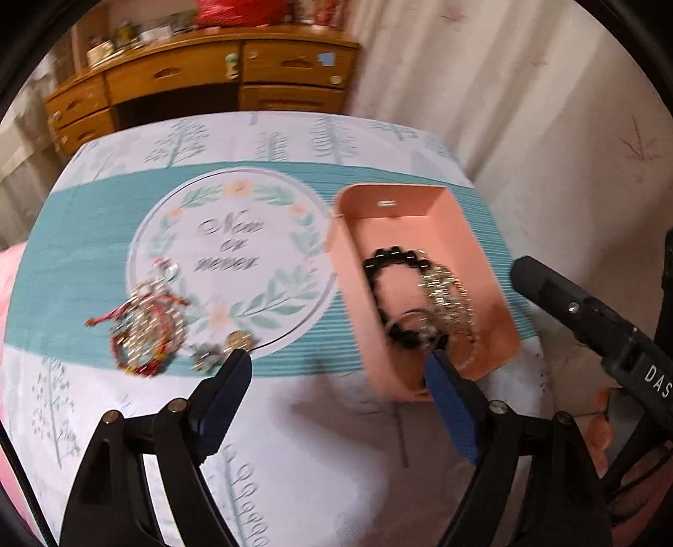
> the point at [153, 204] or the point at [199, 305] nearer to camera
the point at [199, 305]
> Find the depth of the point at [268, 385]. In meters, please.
0.168 m
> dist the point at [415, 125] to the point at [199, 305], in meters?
0.532 m
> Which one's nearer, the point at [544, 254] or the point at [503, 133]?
the point at [544, 254]
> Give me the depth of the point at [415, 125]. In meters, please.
0.459 m
